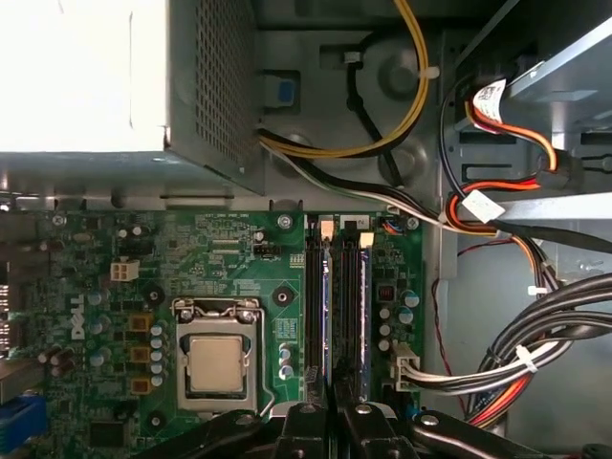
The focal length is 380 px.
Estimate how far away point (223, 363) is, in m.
0.21
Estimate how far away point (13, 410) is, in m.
0.21
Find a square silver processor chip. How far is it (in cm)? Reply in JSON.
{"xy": [215, 367], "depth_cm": 21.5}
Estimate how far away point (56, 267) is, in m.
0.22
